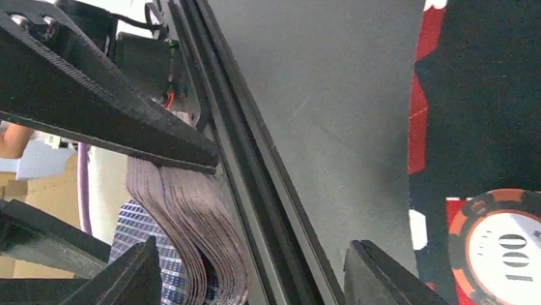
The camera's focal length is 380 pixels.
### how much do we shift the wrist sideways to center the fingers on the chip seen at (501, 233)
Report lengths in m.
0.07 m right

